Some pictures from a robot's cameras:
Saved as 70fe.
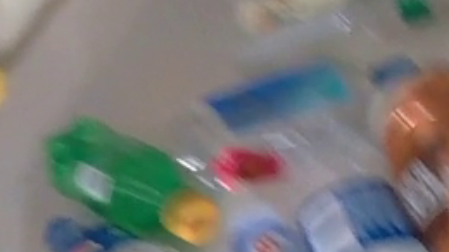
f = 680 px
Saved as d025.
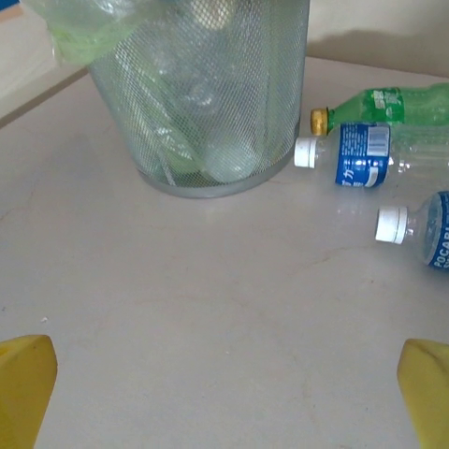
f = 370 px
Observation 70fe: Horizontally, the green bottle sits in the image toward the left.
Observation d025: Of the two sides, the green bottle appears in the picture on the right.
